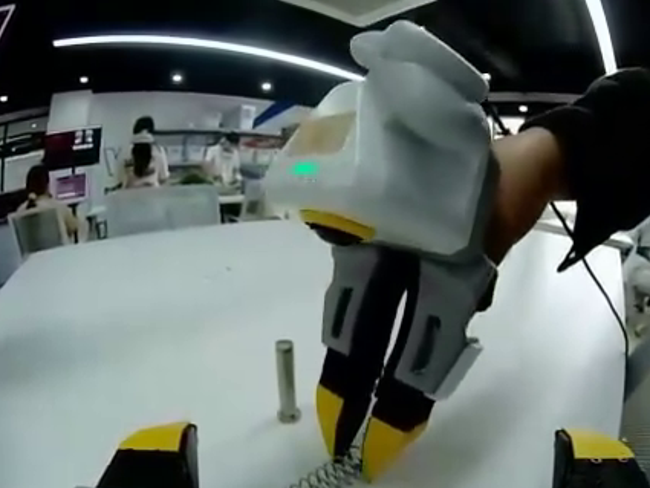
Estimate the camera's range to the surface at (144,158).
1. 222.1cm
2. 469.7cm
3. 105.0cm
1
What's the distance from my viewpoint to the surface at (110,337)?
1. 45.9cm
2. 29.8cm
2
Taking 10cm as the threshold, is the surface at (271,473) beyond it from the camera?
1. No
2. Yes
2
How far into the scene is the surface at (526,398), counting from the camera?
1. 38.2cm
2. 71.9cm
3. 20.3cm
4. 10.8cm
3
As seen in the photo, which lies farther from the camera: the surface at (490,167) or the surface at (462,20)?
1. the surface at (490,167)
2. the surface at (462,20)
2
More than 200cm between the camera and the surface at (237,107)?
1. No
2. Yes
2
